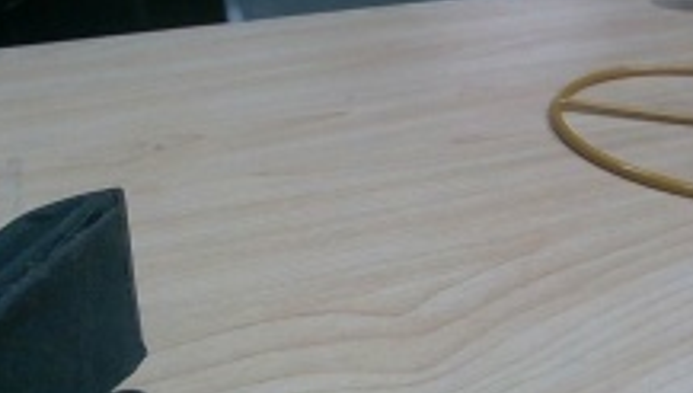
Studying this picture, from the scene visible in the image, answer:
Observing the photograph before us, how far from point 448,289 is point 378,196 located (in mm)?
67

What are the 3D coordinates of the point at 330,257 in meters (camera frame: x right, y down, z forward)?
(-0.005, 0.021, 0.242)

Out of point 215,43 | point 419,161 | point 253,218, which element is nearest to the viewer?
point 253,218

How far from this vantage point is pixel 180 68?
429 mm

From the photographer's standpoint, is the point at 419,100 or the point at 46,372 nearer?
the point at 46,372

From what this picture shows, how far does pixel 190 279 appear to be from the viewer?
235mm

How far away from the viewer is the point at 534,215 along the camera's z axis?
0.26 meters

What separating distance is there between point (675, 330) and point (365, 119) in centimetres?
19.0

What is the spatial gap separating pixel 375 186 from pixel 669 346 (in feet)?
0.43

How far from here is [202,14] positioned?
174.6 centimetres

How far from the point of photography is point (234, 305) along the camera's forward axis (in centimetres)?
22.1

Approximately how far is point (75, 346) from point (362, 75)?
1.121 ft

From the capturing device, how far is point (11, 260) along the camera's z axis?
0.07m

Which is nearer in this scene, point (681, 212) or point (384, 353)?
point (384, 353)

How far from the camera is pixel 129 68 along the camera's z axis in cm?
43.3

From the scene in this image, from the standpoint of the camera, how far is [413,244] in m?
0.25

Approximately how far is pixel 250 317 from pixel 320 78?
8.57 inches

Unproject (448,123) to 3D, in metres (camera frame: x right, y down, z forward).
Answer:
(0.051, -0.036, 0.341)

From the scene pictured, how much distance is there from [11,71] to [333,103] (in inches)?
8.33

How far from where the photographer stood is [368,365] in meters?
0.19

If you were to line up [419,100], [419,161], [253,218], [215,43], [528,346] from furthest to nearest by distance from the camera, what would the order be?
[215,43] > [419,100] > [419,161] > [253,218] > [528,346]

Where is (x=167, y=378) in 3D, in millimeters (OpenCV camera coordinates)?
(-49, 50, 194)
